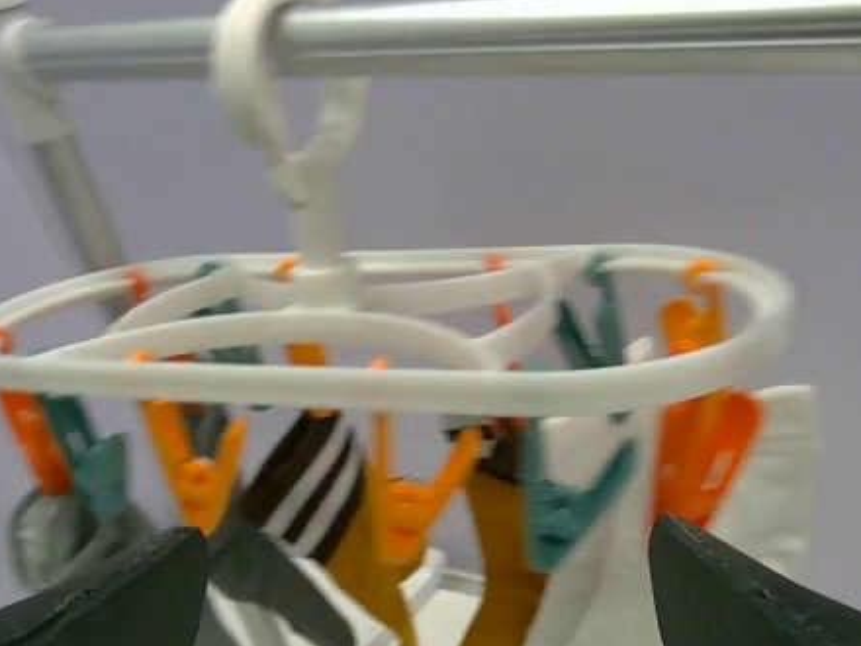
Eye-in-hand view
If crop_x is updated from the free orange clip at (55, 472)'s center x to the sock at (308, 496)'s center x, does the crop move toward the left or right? Right
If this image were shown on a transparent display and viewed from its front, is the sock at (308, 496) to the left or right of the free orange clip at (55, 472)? Right
